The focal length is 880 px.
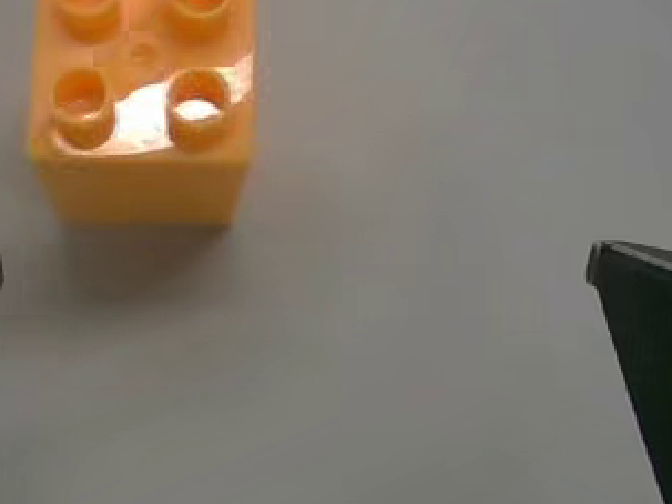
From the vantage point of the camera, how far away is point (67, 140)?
116 mm

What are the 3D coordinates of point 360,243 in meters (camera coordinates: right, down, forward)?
(0.004, -0.002, 0.143)

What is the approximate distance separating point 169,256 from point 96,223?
0.013 metres

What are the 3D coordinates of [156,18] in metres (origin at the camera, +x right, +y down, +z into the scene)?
(-0.026, -0.033, 0.122)

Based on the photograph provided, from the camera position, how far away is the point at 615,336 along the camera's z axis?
10.3 centimetres

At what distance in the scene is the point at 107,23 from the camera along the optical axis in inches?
4.68

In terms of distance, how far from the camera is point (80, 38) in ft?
0.392

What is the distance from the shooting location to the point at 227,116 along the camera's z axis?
11.8cm

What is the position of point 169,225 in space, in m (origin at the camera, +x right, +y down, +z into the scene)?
(-0.027, -0.004, 0.141)

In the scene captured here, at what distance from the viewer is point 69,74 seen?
0.116m

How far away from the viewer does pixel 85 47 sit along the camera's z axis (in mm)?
120

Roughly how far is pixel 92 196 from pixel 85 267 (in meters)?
0.015

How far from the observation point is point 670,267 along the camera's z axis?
9.2 centimetres

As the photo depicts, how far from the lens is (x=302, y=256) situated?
0.142 meters

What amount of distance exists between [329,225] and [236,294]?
1.9 cm
